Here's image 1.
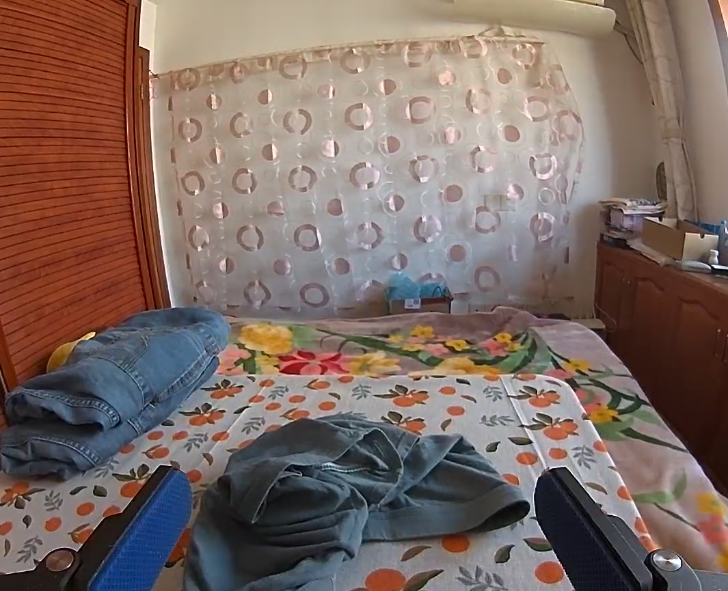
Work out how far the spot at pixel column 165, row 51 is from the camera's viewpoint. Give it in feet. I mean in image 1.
6.7 feet

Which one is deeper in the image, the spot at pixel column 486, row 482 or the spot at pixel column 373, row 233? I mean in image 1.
the spot at pixel column 373, row 233

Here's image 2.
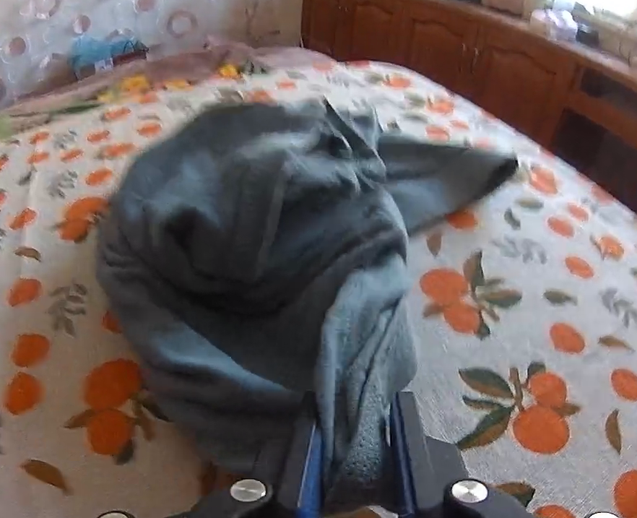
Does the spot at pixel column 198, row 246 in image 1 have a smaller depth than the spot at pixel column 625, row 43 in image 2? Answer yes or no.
no

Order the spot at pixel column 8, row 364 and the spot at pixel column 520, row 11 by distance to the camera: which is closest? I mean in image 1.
the spot at pixel column 8, row 364

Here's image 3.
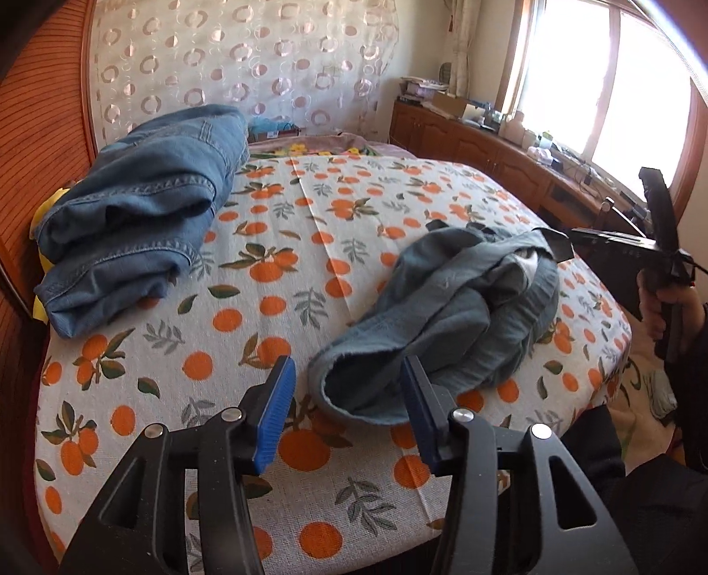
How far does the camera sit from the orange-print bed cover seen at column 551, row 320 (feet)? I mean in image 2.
0.7 feet

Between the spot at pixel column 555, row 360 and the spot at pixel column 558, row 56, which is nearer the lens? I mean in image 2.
the spot at pixel column 555, row 360

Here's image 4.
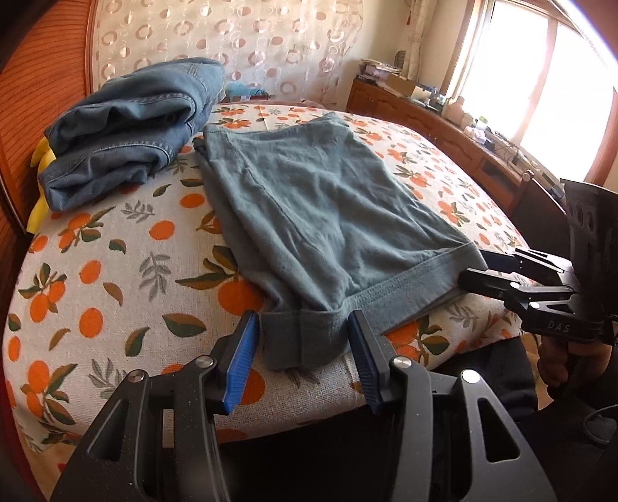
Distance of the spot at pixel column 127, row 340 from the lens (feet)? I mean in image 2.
0.6 feet

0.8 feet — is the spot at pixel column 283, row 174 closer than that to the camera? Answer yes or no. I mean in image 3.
no

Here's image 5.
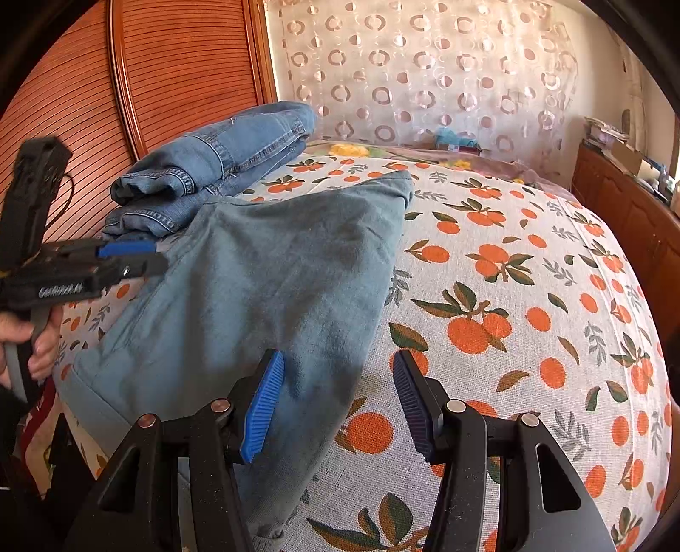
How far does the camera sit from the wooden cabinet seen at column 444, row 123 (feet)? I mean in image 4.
3.8 feet

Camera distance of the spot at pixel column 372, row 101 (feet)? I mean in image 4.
5.5 feet

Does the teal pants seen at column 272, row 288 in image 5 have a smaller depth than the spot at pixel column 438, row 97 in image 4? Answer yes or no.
yes

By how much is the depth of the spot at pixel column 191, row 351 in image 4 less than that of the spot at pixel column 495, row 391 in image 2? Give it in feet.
0.2 feet

